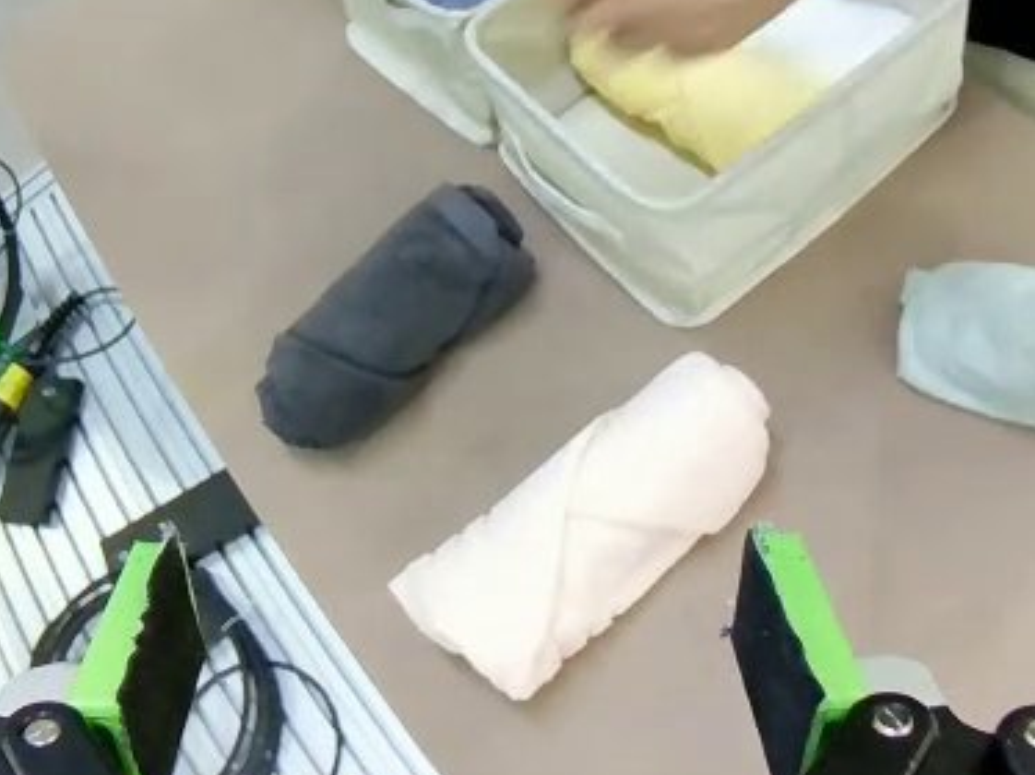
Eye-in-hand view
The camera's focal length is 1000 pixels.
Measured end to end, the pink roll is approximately 0.220 metres.
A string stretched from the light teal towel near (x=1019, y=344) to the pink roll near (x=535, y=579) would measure 0.295 metres.
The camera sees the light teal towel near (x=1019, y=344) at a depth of 0.498 metres.
